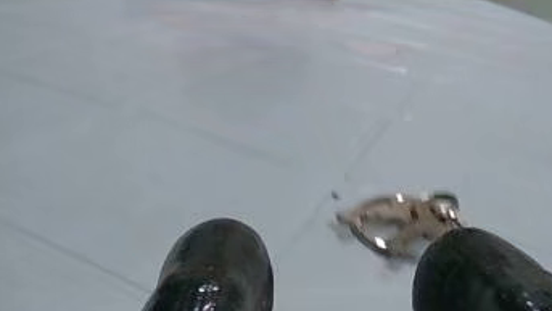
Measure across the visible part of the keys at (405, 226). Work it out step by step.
Physical size ≈ 4.3 cm
Endpoints: (343, 226), (459, 226)
Size in pixels = 459 - 343 = 116 px
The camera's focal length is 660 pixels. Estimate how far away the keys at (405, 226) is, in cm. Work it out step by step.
Distance = focal length · physical size / size in pixels = 660 · 4.3 / 116 = 24.5 cm
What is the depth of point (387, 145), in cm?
31.2
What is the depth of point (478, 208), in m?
0.255
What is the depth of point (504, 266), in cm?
8.3
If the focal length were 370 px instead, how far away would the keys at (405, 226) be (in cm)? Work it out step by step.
Distance = focal length · physical size / size in pixels = 370 · 4.3 / 116 = 13.7 cm
